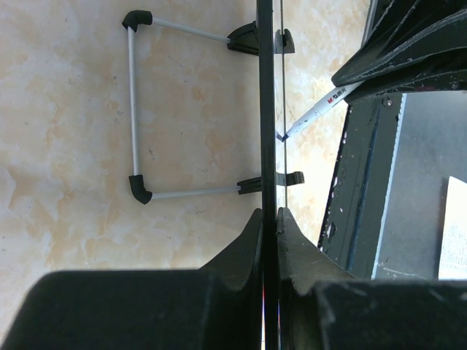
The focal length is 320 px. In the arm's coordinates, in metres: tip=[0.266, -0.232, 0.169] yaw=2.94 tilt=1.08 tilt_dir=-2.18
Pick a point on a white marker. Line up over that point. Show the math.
White marker: at (336, 95)
Spot straight below the gripper: (165, 207)
Error right in the image ≈ 0.078 m
Error up in the image ≈ 0.081 m
Image right, in the arm's axes = (cos(yaw), sin(yaw)) = (cos(2.94), sin(2.94)) = (-0.980, 0.200)
Image up, in the arm's axes = (-sin(yaw), cos(yaw)) = (-0.200, -0.980)
Move = error right × image right + error up × image up = 0.078 × (-0.980, 0.200) + 0.081 × (-0.200, -0.980) = (-0.093, -0.064) m
Goal = tip + move = (0.266, -0.232) + (-0.093, -0.064) = (0.173, -0.296) m
Distance to move = √((-0.093)² + (-0.064)²) = 0.113 m
Lined up already (within 0.02 m)? 0.113 ≥ 0.02, so no
